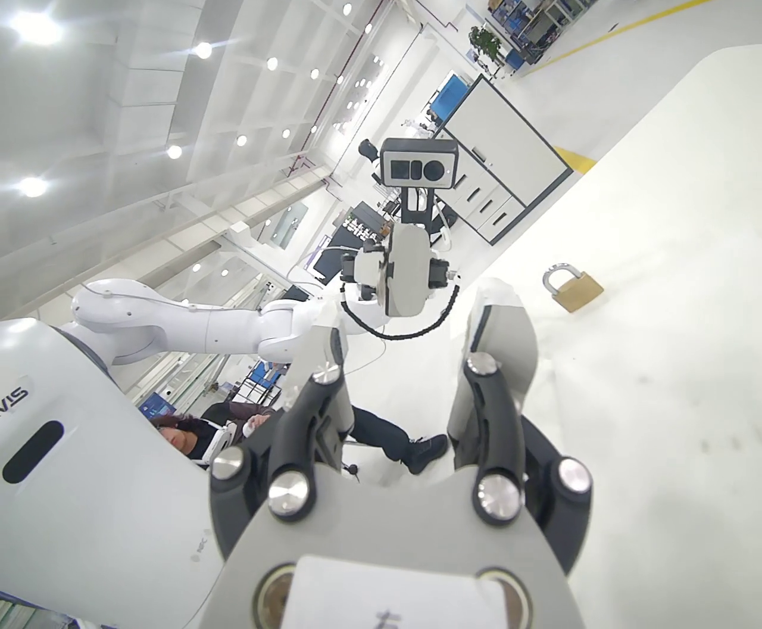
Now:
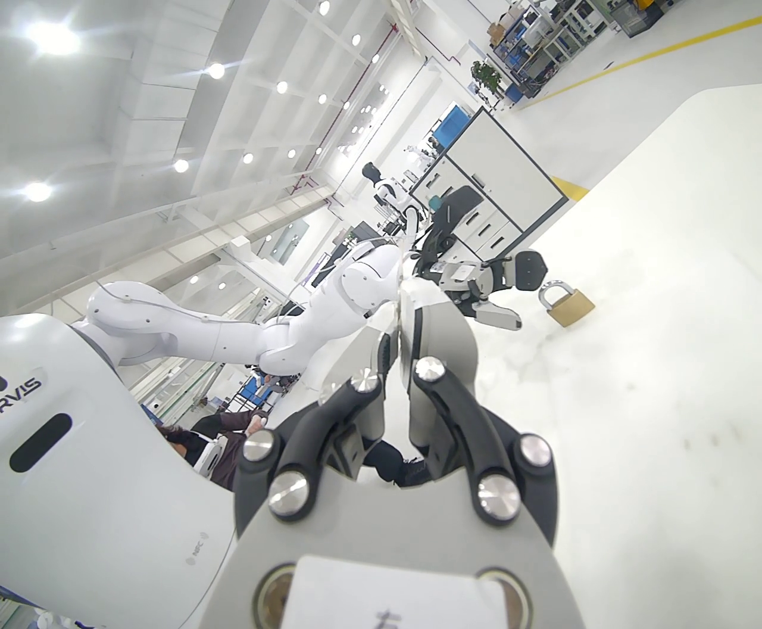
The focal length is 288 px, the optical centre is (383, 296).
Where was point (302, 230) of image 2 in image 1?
[301, 213]
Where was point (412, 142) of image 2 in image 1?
[410, 115]
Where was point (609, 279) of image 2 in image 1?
[619, 259]
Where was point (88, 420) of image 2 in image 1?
[81, 426]
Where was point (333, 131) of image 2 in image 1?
[327, 107]
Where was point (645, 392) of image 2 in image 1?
[658, 386]
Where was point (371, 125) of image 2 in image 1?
[367, 99]
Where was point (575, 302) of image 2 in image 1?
[583, 286]
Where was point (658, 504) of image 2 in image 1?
[670, 509]
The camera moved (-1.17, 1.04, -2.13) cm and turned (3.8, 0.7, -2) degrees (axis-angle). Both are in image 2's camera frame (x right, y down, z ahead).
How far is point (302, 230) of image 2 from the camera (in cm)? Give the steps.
In image 1: (301, 213)
Lens distortion: small
Corrected for the turn = (301, 213) rotated by (-3.8, -0.7, 2) degrees = (301, 230)
Disparity in x = 301 - 302 = -1 px, too small to triangulate
Estimated depth ≈ 526.7 cm
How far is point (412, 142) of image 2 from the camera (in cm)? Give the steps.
In image 1: (410, 115)
Lens distortion: small
Corrected for the turn = (410, 115) rotated by (-3.8, -0.7, 2) degrees = (411, 142)
Disparity in x = 411 - 412 = -1 px, too small to triangulate
Estimated depth ≈ 525.9 cm
